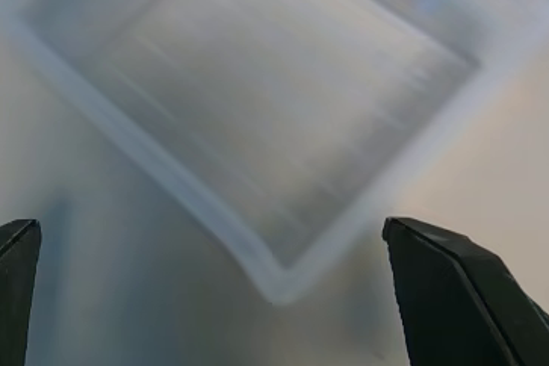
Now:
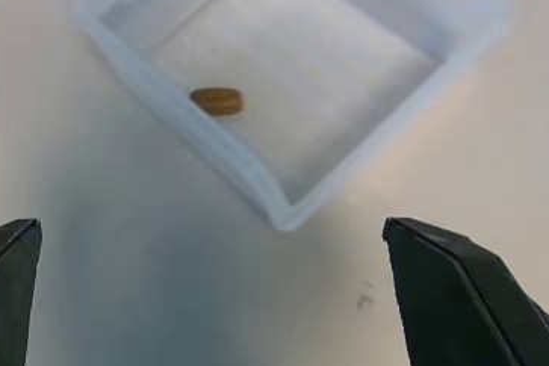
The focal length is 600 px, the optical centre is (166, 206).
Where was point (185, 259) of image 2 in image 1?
[140, 344]
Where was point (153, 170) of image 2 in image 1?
[97, 216]
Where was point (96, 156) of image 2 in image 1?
[21, 197]
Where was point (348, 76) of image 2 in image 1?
[355, 83]
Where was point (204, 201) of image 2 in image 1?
[166, 261]
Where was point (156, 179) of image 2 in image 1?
[101, 229]
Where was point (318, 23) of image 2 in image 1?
[312, 12]
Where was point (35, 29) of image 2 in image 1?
out of view
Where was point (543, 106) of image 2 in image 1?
out of view
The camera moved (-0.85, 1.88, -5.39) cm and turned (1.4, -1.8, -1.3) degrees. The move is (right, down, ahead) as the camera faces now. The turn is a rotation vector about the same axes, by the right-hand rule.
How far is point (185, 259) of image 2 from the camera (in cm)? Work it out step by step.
In image 1: (140, 344)
Lens distortion: small
With the camera's turn undone = (140, 344) rotated by (-1.4, 1.8, 1.3) degrees = (155, 359)
Parallax in y = 359 - 259 = 100 px
Pixels from centre = 359 - 206 = 153 px
Depth = (focal length × move down - pixels from centre × move ahead) / parallax = (600 × 1.88 - 153 × (-5.39)) / 100 = (1128 - (-824.67)) / 100 = 1952.67 / 100 = 19.5 cm
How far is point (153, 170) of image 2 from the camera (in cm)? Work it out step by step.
In image 1: (97, 216)
Lens distortion: small
With the camera's turn undone = (97, 216) rotated by (-1.4, 1.8, 1.3) degrees = (116, 229)
Parallax in y = 229 - 170 = 59 px
Pixels from centre = 229 - 206 = 23 px
Depth = (focal length × move down - pixels from centre × move ahead) / parallax = (600 × 1.88 - 23 × (-5.39)) / 59 = (1128 - (-123.97)) / 59 = 1251.97 / 59 = 21.2 cm
